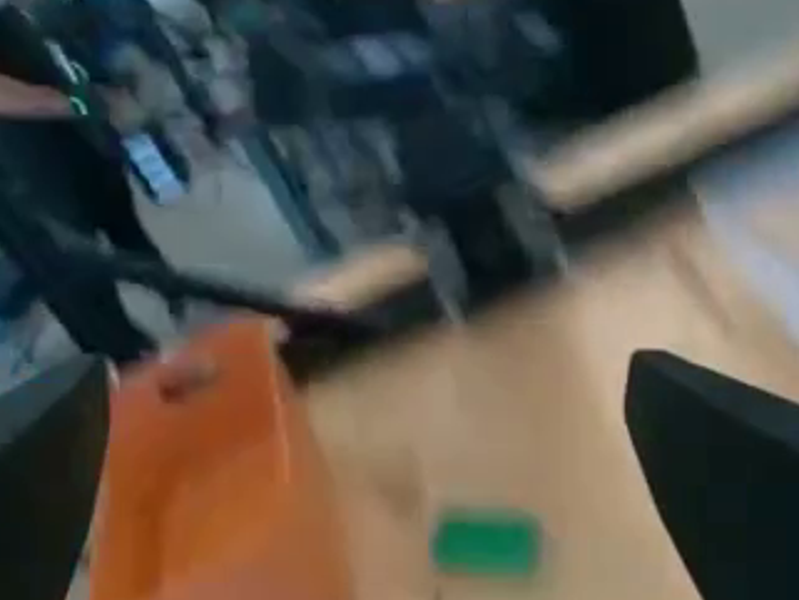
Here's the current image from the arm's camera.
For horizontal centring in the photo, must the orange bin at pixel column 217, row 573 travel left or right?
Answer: Right.
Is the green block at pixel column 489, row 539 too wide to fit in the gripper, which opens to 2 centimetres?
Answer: Yes.
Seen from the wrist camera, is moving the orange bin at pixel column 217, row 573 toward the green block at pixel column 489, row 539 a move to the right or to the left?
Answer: Right.
